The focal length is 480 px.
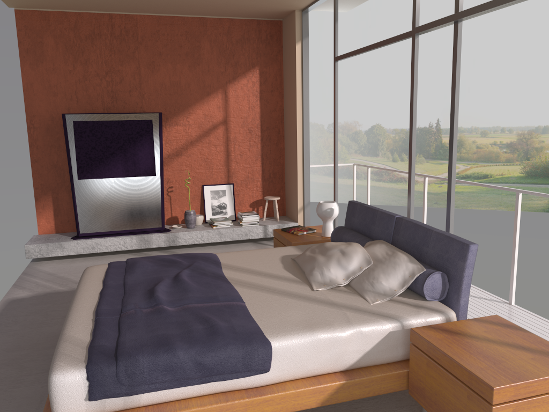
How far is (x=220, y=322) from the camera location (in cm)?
258

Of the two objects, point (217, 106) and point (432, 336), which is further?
point (217, 106)

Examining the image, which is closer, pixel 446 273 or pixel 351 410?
pixel 351 410

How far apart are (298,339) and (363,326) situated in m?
0.38

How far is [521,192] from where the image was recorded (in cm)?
393

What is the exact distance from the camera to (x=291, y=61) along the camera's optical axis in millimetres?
6595

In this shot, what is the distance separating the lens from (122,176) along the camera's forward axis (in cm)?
615

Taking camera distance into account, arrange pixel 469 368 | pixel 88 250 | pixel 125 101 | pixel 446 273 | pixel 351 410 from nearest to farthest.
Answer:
pixel 469 368 < pixel 351 410 < pixel 446 273 < pixel 88 250 < pixel 125 101

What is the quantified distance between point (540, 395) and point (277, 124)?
553 cm

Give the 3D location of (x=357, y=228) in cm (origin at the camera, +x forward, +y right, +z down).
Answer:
(417, 73, 20)

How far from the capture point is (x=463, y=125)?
839 inches

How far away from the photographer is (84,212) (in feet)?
19.9

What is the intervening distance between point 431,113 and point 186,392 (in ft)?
70.4

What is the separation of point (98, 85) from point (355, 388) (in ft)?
17.5

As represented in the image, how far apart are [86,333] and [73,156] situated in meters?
3.94

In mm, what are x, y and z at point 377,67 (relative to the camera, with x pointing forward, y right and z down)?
(22348, 4826, -6489)

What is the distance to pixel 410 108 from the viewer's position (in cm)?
404

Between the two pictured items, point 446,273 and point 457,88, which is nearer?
point 446,273

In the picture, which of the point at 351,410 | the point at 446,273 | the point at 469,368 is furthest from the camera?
the point at 446,273

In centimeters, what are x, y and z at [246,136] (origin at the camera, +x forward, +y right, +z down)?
(698, -41, -102)

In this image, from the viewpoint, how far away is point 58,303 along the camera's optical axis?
460 cm

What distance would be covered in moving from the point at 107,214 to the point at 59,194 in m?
0.82

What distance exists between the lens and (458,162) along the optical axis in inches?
852
